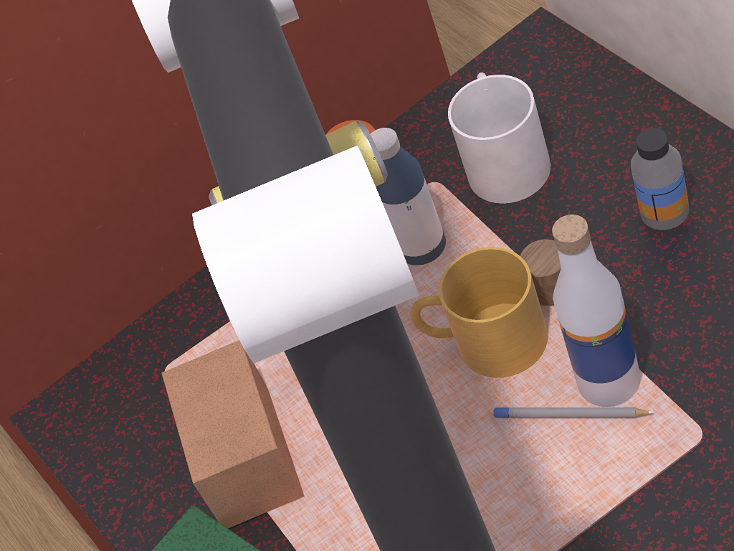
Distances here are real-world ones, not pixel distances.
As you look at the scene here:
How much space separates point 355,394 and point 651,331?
0.726 meters

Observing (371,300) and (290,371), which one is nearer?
(371,300)

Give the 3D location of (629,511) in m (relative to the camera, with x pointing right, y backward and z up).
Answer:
(0.235, -1.477, -0.211)

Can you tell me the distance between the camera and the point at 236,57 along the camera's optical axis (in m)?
0.982

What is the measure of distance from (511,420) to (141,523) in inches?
14.68

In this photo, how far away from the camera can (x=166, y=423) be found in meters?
1.672

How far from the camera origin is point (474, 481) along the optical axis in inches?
60.42

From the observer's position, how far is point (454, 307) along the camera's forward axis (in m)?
1.605

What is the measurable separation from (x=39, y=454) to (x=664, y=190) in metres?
0.684

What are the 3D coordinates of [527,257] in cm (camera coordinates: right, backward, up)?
(15.7, -161.4, 1.7)

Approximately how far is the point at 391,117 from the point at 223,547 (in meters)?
0.907

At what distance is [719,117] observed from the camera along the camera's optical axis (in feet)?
5.763

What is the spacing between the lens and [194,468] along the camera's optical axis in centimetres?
151.4

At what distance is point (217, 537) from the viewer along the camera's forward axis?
5.040 feet

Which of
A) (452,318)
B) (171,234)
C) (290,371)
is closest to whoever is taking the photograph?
(452,318)

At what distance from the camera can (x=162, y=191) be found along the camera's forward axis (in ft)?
6.869

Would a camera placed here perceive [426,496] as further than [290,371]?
No
